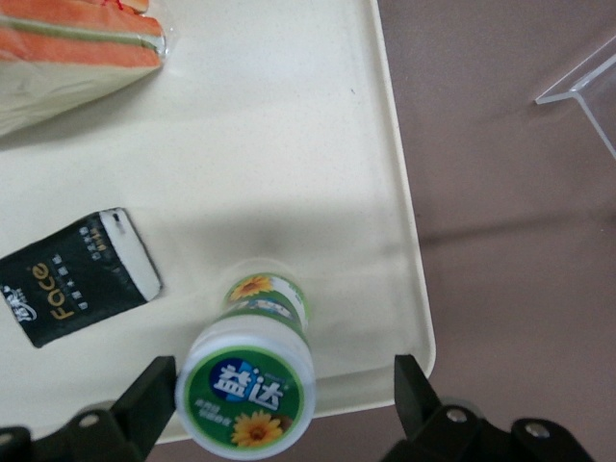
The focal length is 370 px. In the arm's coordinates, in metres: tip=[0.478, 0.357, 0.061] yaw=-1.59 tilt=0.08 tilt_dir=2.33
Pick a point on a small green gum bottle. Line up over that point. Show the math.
Small green gum bottle: at (247, 385)
Going straight down, the gripper lands at: (288, 358)
Error right in the image ≈ -0.013 m
Error up in the image ≈ 0.001 m
Image right, in the arm's axes = (cos(yaw), sin(yaw)) = (cos(-1.59), sin(-1.59)) = (-0.019, -1.000)
Image up, in the arm's axes = (-sin(yaw), cos(yaw)) = (1.000, -0.019)
Move = error right * image right + error up * image up = -0.013 * (-0.019, -1.000) + 0.001 * (1.000, -0.019) = (0.001, 0.013) m
New position = tip + move = (0.478, 0.357) + (0.001, 0.013) = (0.479, 0.370) m
Distance to move = sqrt(0.001^2 + 0.013^2) = 0.013 m
Lined up to begin with (within 0.02 m)? 0.013 < 0.02, so yes
